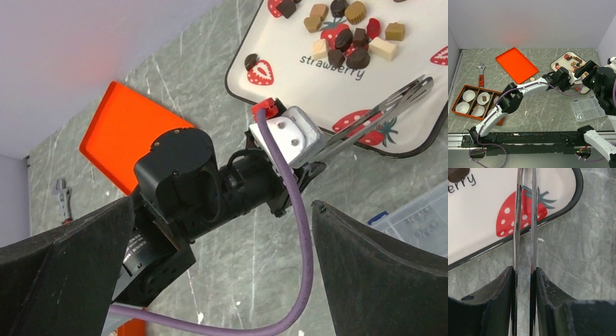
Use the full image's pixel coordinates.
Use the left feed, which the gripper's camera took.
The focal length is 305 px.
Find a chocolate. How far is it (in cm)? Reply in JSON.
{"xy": [344, 34], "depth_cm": 46.7}
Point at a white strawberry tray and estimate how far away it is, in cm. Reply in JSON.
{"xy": [419, 136], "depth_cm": 39.7}
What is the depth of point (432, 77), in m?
0.40
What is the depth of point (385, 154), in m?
0.40
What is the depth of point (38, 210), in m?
0.84
